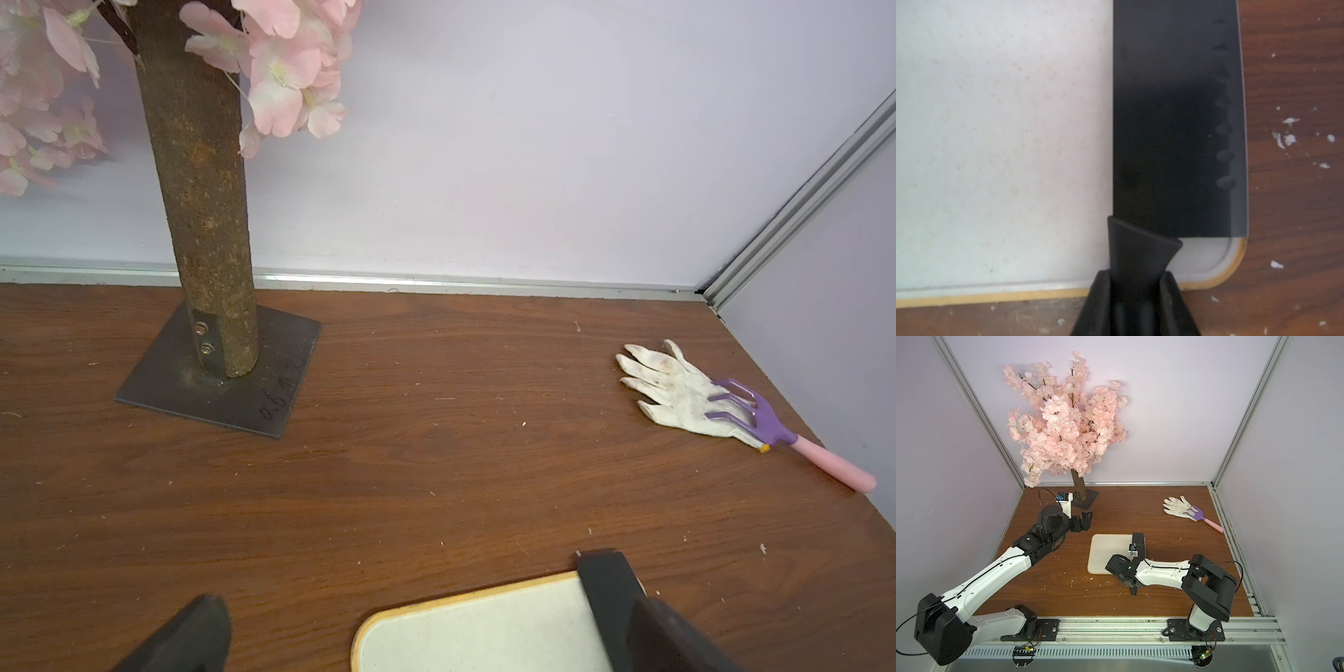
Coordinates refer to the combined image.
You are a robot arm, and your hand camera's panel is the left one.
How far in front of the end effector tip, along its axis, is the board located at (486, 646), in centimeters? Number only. 12.0
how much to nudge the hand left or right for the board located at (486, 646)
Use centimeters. 4.4 right
